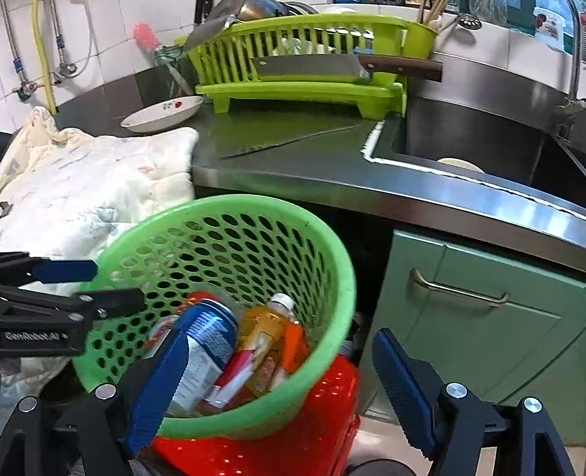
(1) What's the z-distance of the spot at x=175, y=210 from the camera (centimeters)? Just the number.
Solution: 33.4
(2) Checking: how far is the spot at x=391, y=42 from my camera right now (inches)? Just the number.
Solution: 14.0
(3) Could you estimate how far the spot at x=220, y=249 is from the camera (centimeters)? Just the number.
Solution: 37.8
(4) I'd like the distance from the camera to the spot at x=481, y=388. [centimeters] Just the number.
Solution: 40.8
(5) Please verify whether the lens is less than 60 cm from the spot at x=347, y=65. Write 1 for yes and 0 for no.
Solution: 1
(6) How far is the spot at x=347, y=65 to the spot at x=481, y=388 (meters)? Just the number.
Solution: 0.588
